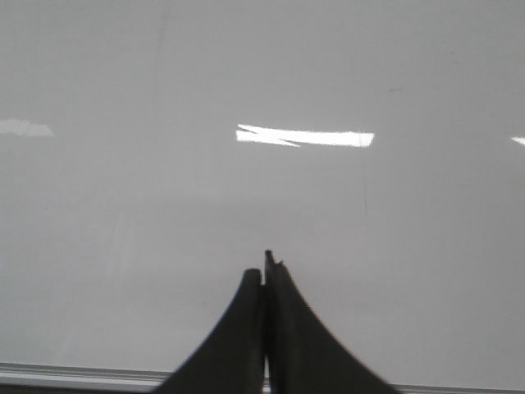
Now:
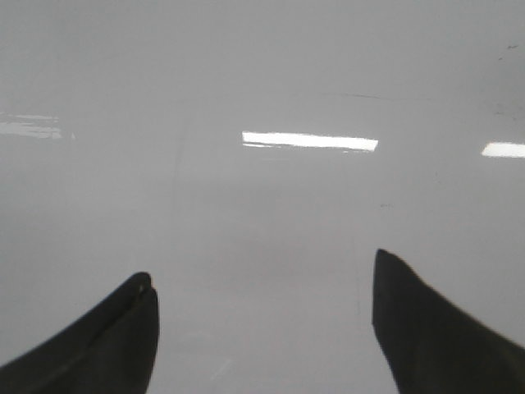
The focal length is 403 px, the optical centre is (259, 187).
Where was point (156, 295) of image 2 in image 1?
on the gripper
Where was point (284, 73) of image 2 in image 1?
out of view
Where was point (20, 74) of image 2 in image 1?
out of view
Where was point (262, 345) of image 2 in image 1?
[258, 245]
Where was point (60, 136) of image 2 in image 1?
[26, 18]
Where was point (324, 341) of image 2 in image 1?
[328, 238]
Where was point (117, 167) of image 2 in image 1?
[91, 52]
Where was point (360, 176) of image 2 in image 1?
[367, 57]
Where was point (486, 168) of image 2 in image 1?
[506, 46]
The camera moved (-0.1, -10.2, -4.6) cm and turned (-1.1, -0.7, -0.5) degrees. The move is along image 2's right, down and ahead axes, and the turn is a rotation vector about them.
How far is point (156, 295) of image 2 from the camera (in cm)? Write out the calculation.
Same point in image 1: it moves with the camera, so can't triangulate
Depth ≈ 11.6 cm
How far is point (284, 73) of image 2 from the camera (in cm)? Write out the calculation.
Same point in image 1: out of view, so can't triangulate
Depth ≈ 37.9 cm
